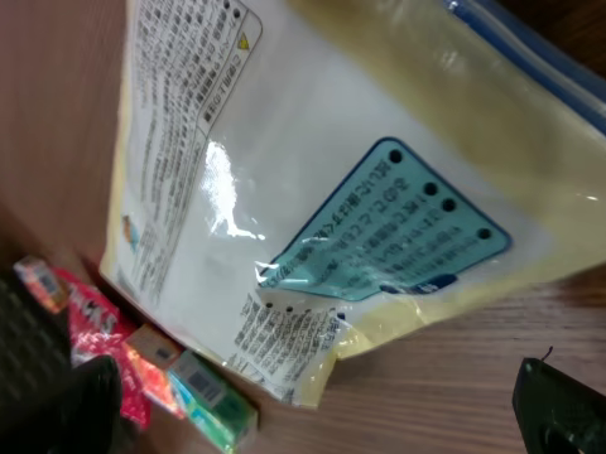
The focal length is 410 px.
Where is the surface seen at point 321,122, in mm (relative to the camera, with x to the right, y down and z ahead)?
(4, -20, 79)

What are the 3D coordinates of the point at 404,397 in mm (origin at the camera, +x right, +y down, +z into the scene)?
(41, 69, 164)

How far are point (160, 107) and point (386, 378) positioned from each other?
0.427ft

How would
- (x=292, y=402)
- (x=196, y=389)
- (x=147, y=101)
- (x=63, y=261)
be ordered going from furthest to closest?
(x=63, y=261) > (x=196, y=389) > (x=292, y=402) > (x=147, y=101)

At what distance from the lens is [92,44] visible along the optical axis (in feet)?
0.582

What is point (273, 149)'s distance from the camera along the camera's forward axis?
0.291 feet

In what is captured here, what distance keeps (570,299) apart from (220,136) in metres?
0.092

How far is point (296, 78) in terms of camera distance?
0.078 metres

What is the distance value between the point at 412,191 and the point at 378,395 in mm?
127

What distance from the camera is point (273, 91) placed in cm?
8.2

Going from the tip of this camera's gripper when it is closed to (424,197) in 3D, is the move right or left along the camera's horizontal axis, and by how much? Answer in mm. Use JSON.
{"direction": "right", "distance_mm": 20}

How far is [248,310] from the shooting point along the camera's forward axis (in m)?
0.132

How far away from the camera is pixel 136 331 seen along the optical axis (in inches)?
14.26

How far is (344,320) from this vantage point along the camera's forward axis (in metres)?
0.127

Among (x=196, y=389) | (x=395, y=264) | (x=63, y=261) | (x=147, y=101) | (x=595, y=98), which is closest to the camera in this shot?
(x=595, y=98)

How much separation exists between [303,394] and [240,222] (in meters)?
0.083

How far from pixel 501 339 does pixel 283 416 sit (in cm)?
19.1

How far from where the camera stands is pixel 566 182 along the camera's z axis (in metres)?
0.068

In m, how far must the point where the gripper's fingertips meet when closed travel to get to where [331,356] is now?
0.049

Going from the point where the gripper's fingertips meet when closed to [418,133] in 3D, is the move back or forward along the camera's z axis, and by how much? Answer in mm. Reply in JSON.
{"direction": "back", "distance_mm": 23}

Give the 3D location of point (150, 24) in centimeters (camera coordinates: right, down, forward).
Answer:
(-3.5, -4.7, 9.6)

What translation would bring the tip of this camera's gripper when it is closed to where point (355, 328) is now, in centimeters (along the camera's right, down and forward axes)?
(1.3, -0.3, 3.4)

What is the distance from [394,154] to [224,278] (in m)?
0.072

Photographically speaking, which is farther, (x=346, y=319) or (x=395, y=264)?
(x=346, y=319)

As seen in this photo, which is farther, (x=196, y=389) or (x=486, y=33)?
(x=196, y=389)

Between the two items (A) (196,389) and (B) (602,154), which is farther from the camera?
(A) (196,389)

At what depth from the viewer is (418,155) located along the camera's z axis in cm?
7.4
